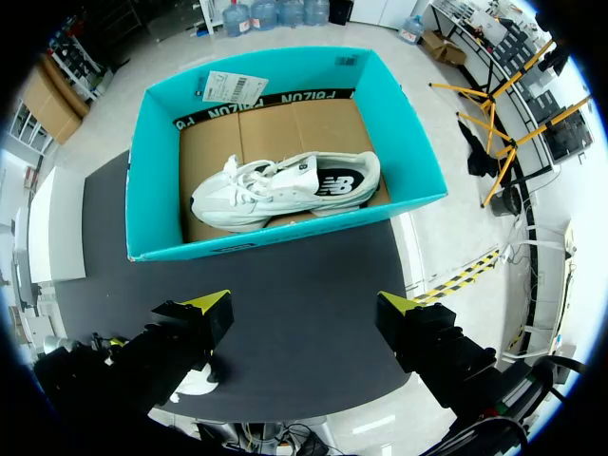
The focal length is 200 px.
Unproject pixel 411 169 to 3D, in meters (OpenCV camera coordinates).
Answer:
(0.162, -0.083, 0.268)

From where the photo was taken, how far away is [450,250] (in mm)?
1162

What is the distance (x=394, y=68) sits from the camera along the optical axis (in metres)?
1.373

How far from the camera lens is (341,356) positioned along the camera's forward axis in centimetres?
31.5

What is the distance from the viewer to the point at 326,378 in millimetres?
307

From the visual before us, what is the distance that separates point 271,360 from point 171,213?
1.045ft

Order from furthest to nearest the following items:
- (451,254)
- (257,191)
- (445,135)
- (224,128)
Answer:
1. (445,135)
2. (451,254)
3. (224,128)
4. (257,191)

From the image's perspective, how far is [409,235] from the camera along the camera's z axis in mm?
1158

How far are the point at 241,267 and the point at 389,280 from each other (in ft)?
0.880

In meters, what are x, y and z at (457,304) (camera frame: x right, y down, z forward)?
(1.149, 0.608, 1.109)

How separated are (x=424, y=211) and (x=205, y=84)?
1.356 m

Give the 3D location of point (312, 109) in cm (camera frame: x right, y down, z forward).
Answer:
(1.4, -23.9, 37.2)

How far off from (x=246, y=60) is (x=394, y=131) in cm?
26.8

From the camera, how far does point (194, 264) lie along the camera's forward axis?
0.323m

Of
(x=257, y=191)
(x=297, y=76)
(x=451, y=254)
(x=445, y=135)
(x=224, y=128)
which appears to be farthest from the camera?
(x=445, y=135)

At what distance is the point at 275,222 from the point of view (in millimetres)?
332

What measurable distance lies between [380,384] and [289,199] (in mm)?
422

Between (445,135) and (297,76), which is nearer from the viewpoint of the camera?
(297,76)

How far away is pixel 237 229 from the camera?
302mm

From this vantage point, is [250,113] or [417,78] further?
[417,78]

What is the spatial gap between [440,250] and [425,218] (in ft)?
0.846

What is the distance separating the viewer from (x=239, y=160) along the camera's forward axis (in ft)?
1.143
